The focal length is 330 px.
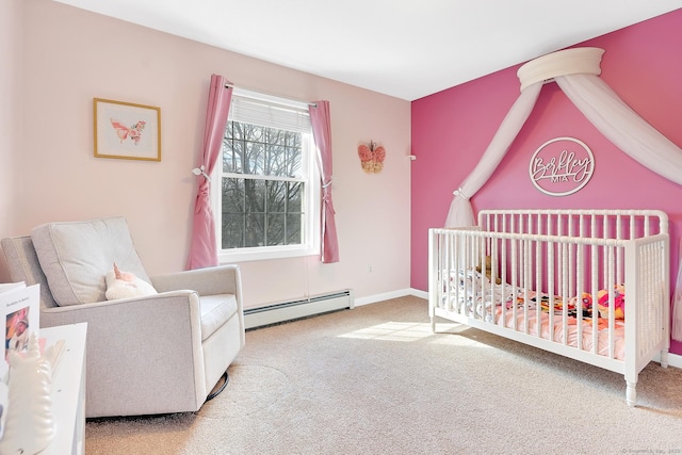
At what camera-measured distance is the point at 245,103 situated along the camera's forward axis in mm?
2879

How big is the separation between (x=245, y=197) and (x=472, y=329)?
7.59 ft

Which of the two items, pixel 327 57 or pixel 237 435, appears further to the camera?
pixel 327 57

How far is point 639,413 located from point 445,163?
8.56 feet

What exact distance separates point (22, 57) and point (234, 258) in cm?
187

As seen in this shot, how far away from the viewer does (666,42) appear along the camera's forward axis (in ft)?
7.32

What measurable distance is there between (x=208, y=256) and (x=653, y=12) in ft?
11.6

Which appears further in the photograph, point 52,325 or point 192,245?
point 192,245

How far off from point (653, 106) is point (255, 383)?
3.19 m

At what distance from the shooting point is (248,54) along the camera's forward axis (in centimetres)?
288

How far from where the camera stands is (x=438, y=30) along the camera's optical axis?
2.48 meters

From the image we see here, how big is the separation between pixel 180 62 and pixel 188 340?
2.12 meters

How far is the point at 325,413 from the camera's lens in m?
1.70

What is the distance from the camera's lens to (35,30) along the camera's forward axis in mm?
2098

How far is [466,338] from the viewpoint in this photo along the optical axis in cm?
271

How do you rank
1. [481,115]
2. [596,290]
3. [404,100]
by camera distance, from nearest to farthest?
[596,290] < [481,115] < [404,100]

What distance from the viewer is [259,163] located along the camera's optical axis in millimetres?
3092

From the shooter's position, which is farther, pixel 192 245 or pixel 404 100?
pixel 404 100

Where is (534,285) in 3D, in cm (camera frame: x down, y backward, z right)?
(53, -307, 177)

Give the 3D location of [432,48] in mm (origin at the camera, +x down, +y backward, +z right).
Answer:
(-1474, -2756, 750)

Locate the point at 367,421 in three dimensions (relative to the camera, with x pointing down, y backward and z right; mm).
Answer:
(947, -1635, 128)

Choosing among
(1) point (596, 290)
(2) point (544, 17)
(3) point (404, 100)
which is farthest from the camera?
(3) point (404, 100)

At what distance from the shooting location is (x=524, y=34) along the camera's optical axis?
252 centimetres
